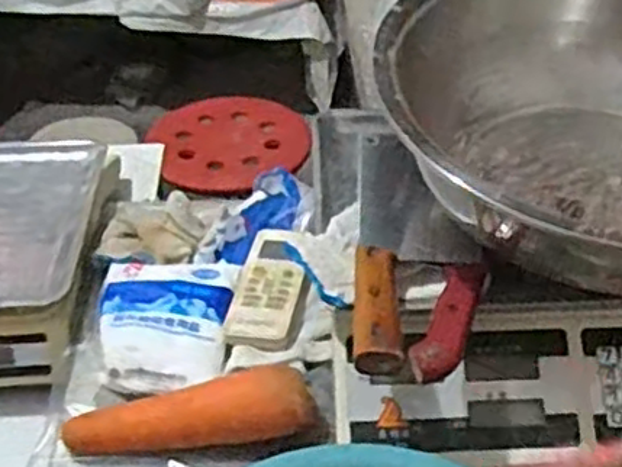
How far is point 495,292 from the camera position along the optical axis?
0.659 meters

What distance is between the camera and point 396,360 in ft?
1.806

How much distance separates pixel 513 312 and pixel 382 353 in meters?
0.155

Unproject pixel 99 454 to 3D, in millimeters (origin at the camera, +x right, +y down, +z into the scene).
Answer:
(-156, 163, 651)

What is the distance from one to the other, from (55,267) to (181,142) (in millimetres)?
855

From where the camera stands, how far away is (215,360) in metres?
0.710

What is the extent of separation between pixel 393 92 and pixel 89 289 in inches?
13.52

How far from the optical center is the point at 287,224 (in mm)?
843

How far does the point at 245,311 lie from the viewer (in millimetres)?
738

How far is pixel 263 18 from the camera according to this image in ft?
7.083

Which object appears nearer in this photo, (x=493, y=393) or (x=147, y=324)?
(x=493, y=393)

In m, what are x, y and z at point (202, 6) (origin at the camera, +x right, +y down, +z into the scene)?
(-0.264, -0.552, 2.146)

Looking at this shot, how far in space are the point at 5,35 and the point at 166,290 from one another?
5.257ft

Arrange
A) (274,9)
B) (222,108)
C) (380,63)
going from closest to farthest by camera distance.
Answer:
1. (380,63)
2. (222,108)
3. (274,9)

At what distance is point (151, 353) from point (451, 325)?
25.1cm

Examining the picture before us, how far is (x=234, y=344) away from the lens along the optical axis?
721mm

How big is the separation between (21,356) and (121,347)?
12.3 cm

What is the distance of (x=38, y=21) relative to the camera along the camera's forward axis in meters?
2.165

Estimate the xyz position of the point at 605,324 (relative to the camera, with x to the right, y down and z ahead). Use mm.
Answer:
(222, 68, 656)

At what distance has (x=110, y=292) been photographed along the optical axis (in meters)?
0.746

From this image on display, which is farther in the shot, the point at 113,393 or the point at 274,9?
the point at 274,9

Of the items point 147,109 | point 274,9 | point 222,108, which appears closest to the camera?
point 222,108

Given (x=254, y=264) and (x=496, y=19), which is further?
(x=254, y=264)
